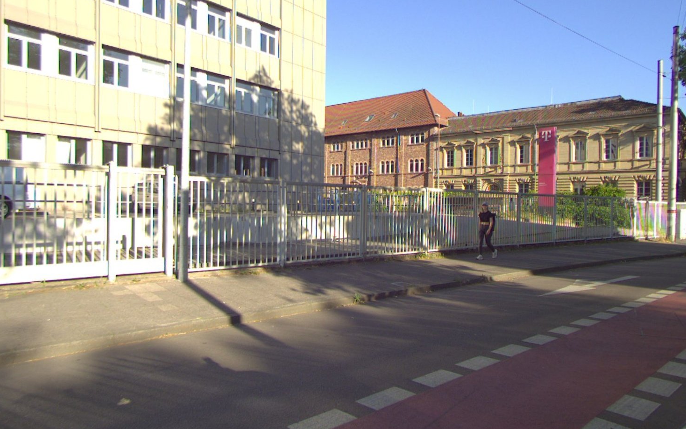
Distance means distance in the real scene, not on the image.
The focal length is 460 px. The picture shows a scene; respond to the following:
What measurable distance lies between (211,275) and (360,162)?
5872cm

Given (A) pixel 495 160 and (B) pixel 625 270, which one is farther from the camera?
(A) pixel 495 160

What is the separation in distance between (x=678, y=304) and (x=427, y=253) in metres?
6.29

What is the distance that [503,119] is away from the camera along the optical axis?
55.4 metres

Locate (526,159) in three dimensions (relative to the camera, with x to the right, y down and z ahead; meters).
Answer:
(20.05, -5.87, 52.27)

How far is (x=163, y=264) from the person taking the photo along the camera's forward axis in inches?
342

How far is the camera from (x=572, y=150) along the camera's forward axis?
4913cm

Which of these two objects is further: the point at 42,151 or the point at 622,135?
the point at 622,135

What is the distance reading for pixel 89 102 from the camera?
82.1 feet

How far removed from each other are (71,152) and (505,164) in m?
44.1

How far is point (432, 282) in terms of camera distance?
31.1ft

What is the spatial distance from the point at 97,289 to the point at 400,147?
56.9 m

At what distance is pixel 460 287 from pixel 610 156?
148 ft

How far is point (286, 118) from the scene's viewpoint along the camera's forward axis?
36470 millimetres

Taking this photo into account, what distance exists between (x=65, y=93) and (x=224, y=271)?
68.2ft

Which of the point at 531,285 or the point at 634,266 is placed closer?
the point at 531,285

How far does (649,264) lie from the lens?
1422cm

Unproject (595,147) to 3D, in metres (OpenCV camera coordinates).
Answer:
(25.06, -6.47, 47.78)

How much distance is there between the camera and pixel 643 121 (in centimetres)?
4519

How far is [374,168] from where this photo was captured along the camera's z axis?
2553 inches

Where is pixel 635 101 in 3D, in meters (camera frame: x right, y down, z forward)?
(28.88, -10.85, 47.74)

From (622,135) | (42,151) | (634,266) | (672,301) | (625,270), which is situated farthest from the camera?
(622,135)

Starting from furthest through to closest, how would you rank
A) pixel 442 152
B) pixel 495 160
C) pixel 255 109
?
pixel 442 152 > pixel 495 160 > pixel 255 109
